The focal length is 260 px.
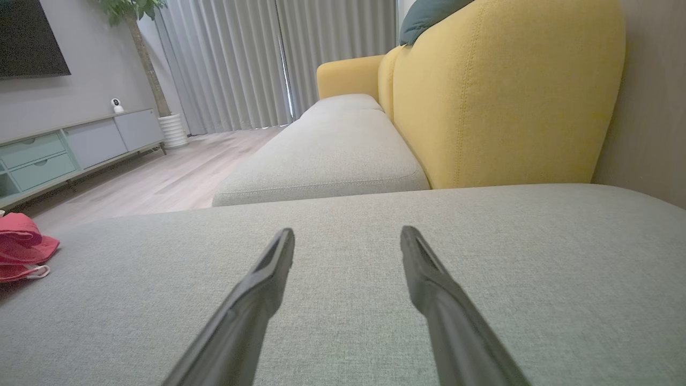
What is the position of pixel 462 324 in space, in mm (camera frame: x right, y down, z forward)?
(30, 28, 66)

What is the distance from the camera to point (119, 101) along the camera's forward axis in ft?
8.680

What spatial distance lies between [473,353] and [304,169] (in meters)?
0.646

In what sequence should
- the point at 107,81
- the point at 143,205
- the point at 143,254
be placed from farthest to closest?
the point at 107,81 → the point at 143,205 → the point at 143,254

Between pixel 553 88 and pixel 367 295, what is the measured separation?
0.498 metres

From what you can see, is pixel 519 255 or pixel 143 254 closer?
pixel 519 255

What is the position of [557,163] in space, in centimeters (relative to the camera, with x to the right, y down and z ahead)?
(42.0, -10.0, 50.7)

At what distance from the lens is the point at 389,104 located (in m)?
1.604

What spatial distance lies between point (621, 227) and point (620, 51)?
1.161 ft

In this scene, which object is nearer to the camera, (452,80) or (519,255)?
(519,255)

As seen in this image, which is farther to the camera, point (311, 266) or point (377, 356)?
point (311, 266)

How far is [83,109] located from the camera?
2.288 meters

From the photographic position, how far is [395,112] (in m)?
1.385

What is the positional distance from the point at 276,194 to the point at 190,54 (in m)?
3.816

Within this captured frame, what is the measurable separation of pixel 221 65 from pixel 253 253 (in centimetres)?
395.0

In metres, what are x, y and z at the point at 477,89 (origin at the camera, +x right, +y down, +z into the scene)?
(0.241, -0.225, 0.469)

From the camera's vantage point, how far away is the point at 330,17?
10.286 ft

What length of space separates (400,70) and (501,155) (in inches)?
33.21

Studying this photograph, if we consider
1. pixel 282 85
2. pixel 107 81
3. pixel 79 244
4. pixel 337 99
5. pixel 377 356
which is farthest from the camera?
pixel 282 85

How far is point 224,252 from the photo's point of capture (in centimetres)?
32.1

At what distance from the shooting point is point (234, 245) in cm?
33.1

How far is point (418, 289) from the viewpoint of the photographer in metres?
0.083

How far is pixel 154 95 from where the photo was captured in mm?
2997
